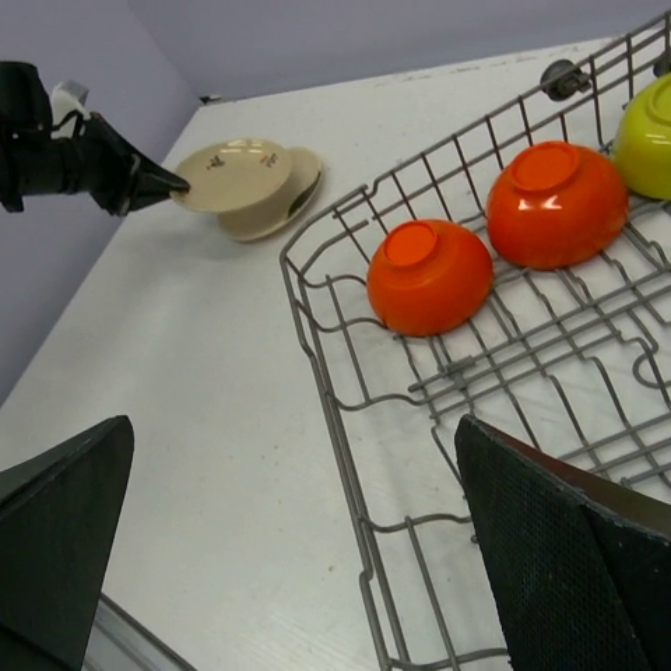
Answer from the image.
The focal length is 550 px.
With the gripper camera view in mind, would the orange bowl at (431, 273) be wider than 30cm?
Answer: no
Imagine someone sliding the beige plate at (232, 175) over to the dish rack at (596, 359). Right or left, in the image?
Answer: right
Which way must the dish rack at (596, 359) move to reach the orange bowl at (431, 273), left or right?
Answer: left
Looking at the dish rack at (596, 359), would the beige plate at (232, 175) have to come closer to the camera or go farther from it to end up there?
Answer: closer
The beige plate at (232, 175) doesn't move. Which direction in the frame, up or down, does the dish rack at (596, 359) have to travel to reach it?
Answer: up
quick depth q: does the beige plate at (232, 175) need to go farther from the cam or closer to the cam to get to the orange bowl at (431, 273)?
Answer: closer
